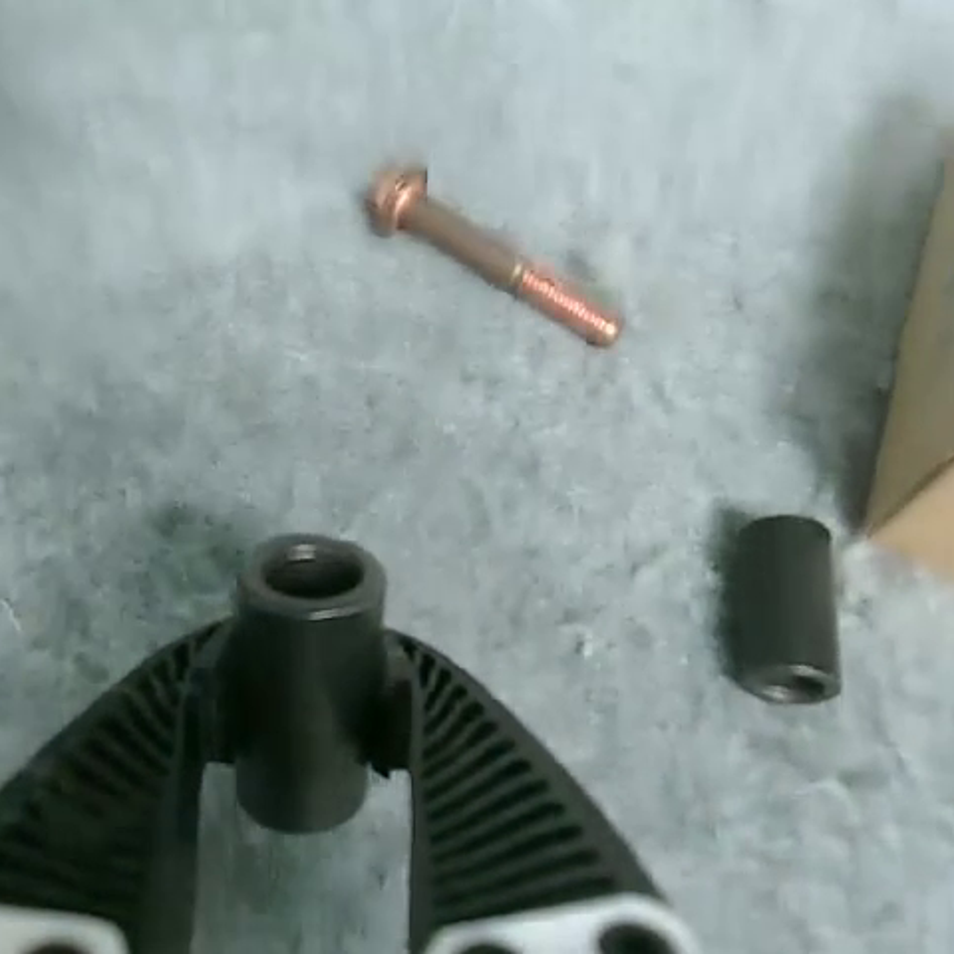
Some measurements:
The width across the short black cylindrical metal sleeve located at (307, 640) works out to 0.02 m.
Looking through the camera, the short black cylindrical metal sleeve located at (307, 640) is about 0.10 m away.
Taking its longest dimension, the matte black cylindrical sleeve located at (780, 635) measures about 0.04 m.
